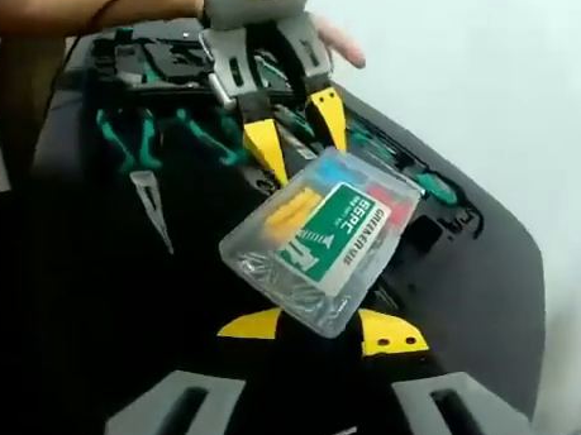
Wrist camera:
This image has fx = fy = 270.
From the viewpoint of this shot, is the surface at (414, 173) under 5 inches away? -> No
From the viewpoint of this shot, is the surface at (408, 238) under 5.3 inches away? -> No
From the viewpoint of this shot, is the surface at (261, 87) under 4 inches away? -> No
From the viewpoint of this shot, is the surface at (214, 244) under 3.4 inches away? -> No
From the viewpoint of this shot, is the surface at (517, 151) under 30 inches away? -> Yes
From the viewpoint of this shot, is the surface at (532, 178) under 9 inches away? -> No
